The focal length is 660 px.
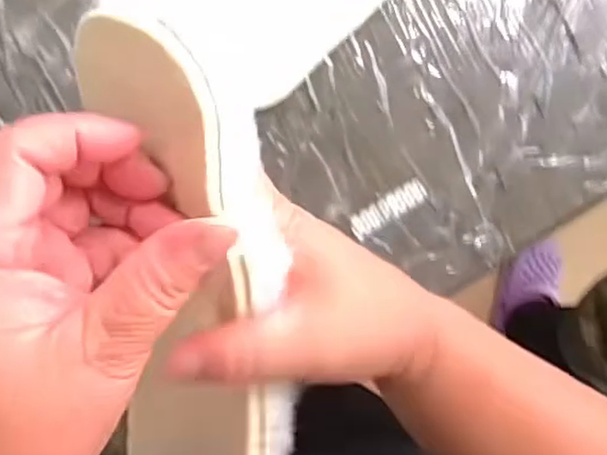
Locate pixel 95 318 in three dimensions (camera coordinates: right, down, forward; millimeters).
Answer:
(-58, 24, 198)

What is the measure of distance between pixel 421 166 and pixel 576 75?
0.136 m

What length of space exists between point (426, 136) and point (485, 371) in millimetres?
207

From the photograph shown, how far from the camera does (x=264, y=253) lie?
0.811ft

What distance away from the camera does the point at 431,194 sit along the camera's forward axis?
45.8 centimetres

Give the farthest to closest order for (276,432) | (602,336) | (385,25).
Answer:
(602,336) > (385,25) > (276,432)

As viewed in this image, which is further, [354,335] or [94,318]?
[354,335]

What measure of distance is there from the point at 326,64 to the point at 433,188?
4.50 inches

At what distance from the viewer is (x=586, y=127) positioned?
462 mm

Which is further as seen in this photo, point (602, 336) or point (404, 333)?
point (602, 336)

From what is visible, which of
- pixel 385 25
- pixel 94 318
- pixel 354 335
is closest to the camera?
pixel 94 318

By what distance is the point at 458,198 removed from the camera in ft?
1.506

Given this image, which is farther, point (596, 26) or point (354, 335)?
point (596, 26)

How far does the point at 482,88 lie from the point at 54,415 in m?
0.361

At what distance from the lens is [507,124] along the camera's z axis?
0.460 m

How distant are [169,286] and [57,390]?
0.039 metres

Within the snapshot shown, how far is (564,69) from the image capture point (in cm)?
45.9

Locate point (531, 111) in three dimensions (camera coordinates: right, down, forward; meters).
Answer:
(0.167, -0.085, 0.460)

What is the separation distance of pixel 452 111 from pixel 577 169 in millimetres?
101

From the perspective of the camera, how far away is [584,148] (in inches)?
18.20

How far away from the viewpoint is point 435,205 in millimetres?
458

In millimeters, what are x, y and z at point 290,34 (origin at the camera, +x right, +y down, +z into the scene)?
(-8, -134, 441)

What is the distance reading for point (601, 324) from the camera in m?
0.785
